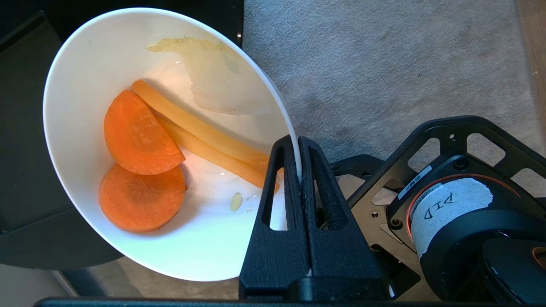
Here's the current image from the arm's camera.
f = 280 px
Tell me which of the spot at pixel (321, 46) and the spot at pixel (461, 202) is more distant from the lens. spot at pixel (321, 46)
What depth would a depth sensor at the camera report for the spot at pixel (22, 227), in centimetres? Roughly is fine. 49
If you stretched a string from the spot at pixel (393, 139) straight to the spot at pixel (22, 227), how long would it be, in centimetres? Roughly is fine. 85
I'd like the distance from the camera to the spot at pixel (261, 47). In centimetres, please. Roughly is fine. 72
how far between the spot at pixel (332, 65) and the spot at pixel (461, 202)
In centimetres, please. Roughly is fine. 57
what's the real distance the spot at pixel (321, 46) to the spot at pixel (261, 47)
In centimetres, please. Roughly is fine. 16
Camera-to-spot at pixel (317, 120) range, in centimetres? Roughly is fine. 77
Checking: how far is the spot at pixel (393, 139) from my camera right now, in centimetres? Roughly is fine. 76
